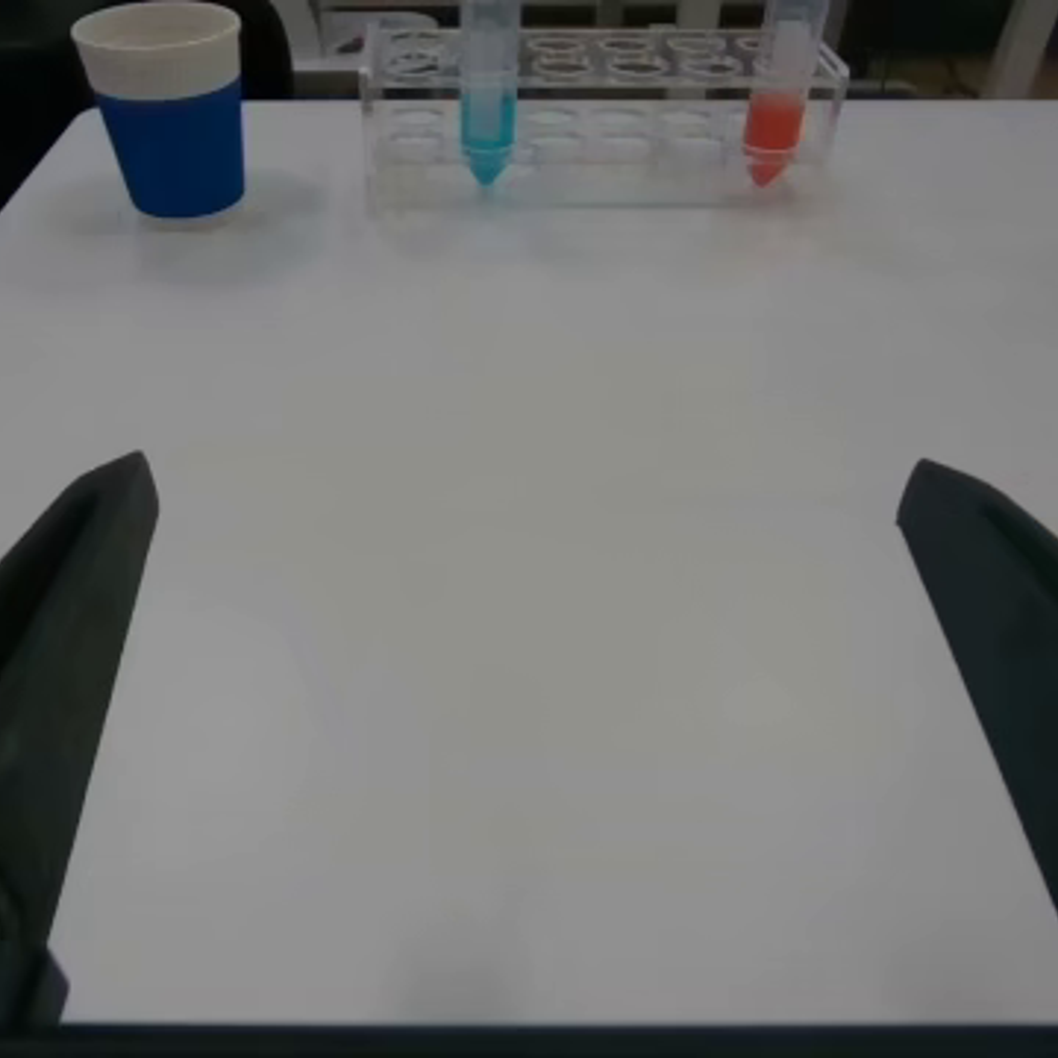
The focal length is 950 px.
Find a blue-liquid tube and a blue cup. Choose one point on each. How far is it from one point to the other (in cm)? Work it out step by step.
Blue-liquid tube: at (492, 127), depth ≈ 47.5 cm
Blue cup: at (171, 89), depth ≈ 43.0 cm
Difference in the image plane ≈ 14.8 cm
Depth difference = 47.5 - 43.0 = 4.5 cm
Total distance = √(difference in the image plane² + depth difference²) = √(14.8² + 4.5²) = 15.5 cm
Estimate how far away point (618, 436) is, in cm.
36.2
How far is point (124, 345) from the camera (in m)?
0.408
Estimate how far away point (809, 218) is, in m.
0.495
